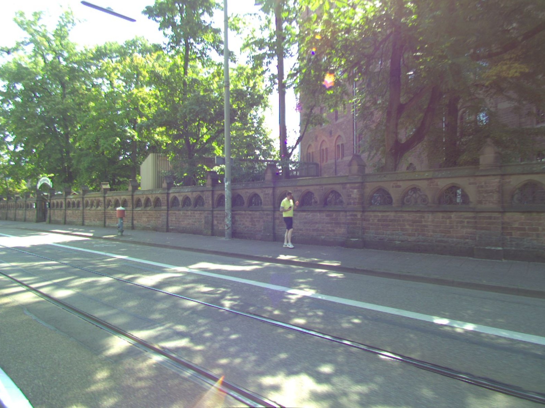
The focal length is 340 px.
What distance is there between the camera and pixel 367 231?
34.0 feet

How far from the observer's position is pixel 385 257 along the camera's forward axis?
8.83 m

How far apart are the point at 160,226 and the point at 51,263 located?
8.66 m

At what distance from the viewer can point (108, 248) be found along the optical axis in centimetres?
1230

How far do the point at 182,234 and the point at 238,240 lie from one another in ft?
13.3

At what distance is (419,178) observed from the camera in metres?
9.40

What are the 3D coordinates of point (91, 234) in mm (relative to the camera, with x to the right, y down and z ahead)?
(-9702, 1585, 17932)

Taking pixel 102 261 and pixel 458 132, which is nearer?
pixel 102 261

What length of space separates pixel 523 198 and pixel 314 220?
5.66 metres

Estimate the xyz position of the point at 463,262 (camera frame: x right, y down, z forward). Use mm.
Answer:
(4371, 1312, 7894)

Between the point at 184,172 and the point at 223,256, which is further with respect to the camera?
the point at 184,172

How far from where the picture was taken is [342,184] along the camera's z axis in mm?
10871

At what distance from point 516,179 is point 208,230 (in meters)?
11.0

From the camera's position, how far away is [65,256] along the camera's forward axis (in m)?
10.2

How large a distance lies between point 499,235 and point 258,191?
784 cm

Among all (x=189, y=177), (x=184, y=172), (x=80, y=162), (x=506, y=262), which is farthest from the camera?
(x=80, y=162)

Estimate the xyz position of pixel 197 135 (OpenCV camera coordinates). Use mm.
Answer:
(-4678, -4113, 20929)

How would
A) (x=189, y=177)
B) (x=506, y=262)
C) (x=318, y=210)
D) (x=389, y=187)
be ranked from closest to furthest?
1. (x=506, y=262)
2. (x=389, y=187)
3. (x=318, y=210)
4. (x=189, y=177)

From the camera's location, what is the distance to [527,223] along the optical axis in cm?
793

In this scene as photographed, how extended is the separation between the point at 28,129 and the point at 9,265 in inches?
1024

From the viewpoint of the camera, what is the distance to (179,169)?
21637 millimetres

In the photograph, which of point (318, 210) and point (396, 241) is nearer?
point (396, 241)

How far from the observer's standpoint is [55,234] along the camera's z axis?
19.6 metres
